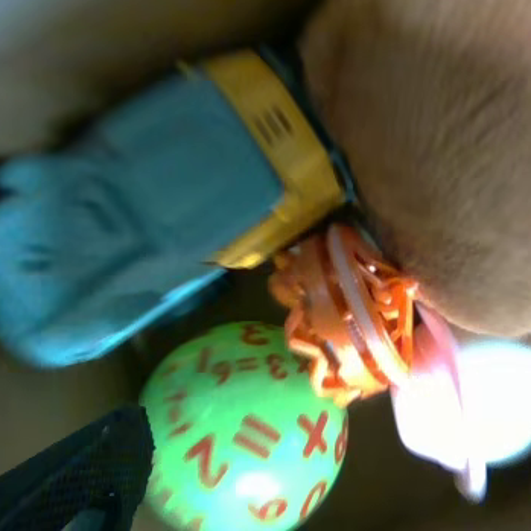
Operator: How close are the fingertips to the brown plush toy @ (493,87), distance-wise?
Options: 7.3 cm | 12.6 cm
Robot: 7.3 cm
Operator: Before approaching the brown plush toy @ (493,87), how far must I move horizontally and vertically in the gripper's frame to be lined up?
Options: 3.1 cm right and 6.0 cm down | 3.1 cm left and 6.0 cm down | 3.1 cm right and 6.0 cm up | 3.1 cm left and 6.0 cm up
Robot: 3.1 cm right and 6.0 cm up
